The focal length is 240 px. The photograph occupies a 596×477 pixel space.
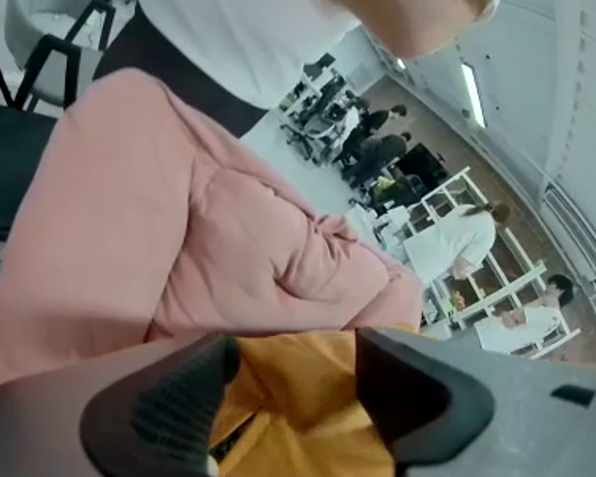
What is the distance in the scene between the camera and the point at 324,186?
3.357 metres

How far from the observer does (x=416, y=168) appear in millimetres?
4113

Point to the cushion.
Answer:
(297, 450)

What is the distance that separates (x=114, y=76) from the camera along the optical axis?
12.2cm

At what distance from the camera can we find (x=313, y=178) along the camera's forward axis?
10.605ft

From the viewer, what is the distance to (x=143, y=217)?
6.39 inches

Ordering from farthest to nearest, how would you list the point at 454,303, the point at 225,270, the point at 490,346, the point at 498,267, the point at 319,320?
the point at 498,267 > the point at 454,303 > the point at 490,346 > the point at 319,320 > the point at 225,270

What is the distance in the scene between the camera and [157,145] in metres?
0.158

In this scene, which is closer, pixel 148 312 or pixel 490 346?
pixel 148 312

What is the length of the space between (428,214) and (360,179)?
1354mm

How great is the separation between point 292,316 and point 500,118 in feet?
15.061

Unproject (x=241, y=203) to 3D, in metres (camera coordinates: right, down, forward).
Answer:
(-0.056, -0.034, 0.232)

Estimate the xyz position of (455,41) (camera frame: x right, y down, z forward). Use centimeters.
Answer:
(235.3, -283.3, 248.3)

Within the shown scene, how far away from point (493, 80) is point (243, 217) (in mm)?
4134

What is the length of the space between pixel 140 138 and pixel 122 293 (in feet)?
0.400

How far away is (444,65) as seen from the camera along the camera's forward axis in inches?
128.87

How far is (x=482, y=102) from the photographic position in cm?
277.5

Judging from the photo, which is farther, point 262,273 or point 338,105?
point 338,105
